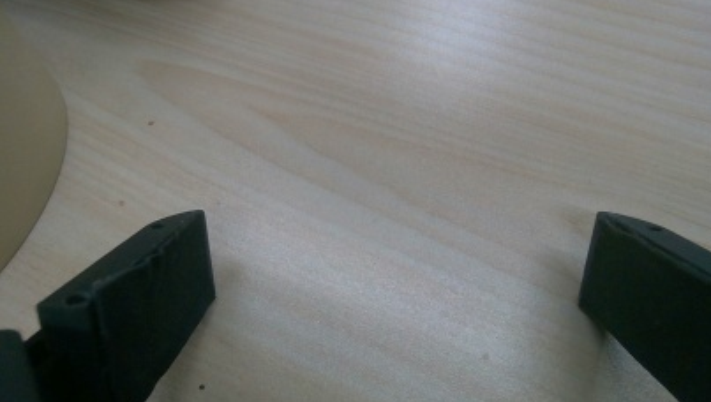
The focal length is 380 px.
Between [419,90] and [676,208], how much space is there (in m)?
0.09

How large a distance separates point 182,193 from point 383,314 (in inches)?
2.95

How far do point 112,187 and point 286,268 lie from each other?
6.6 cm

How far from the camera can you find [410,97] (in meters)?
0.14

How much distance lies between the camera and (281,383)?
102 millimetres

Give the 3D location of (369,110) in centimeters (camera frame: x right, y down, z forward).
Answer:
(0.5, -3.2, 13.5)

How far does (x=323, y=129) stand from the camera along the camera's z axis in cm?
13.3

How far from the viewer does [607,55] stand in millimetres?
144

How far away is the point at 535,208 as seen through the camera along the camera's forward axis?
119 mm

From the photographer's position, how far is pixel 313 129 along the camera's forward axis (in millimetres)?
133

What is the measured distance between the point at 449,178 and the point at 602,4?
0.347ft

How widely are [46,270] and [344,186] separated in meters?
0.10

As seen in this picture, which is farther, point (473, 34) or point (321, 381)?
point (473, 34)

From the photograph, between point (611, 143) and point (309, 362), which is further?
point (611, 143)

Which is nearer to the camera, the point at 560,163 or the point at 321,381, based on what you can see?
the point at 321,381

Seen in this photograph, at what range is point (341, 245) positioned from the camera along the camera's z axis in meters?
0.12

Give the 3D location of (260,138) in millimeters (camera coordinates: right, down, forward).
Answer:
(-33, -22, 132)

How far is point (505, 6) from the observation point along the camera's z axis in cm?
15.4

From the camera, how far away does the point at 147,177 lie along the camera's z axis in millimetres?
127

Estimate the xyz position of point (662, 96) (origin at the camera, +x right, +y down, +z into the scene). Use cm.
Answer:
(11.0, -3.8, 13.5)

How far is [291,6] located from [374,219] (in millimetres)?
99
